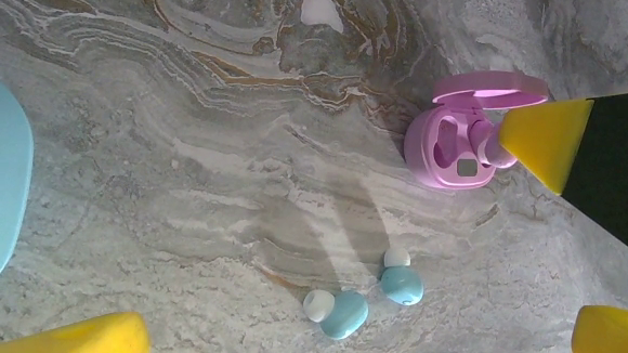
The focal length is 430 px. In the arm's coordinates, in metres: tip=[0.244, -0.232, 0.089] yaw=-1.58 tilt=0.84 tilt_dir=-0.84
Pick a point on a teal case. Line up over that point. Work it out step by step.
Teal case: pixel (9, 173)
Where the gripper would land: (224, 285)
Gap right in the picture ≈ -0.062 m
Gap up in the picture ≈ 0.035 m
Picture right, in the arm's axes = (cos(yaw), sin(yaw)) = (cos(-1.58), sin(-1.58)) = (-0.009, -1.000)
Picture up, in the arm's axes = (-sin(yaw), cos(yaw)) = (1.000, -0.009)
Move = gap right × picture right + gap up × picture up = -0.062 × (-0.009, -1.000) + 0.035 × (1.000, -0.009) = (0.036, 0.062) m
Goal = tip + move = (0.244, -0.232) + (0.036, 0.062) = (0.280, -0.170) m
Length of the move = √(0.036² + 0.062²) = 0.072 m
Lined up before moving (within 0.02 m)? 0.072 ≥ 0.02, so no
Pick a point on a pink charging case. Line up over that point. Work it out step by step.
Pink charging case: pixel (460, 146)
Where the gripper would land: (224, 285)
Gap right in the picture ≈ 0.108 m
Gap up in the picture ≈ 0.057 m
Picture right, in the arm's axes = (cos(yaw), sin(yaw)) = (cos(-1.58), sin(-1.58)) = (-0.009, -1.000)
Picture up, in the arm's axes = (-sin(yaw), cos(yaw)) = (1.000, -0.009)
Move = gap right × picture right + gap up × picture up = 0.108 × (-0.009, -1.000) + 0.057 × (1.000, -0.009) = (0.056, -0.109) m
Goal = tip + move = (0.244, -0.232) + (0.056, -0.109) = (0.300, -0.341) m
Length of the move = √(0.056² + (-0.109)²) = 0.123 m
Lined up before moving (within 0.02 m)? 0.123 ≥ 0.02, so no
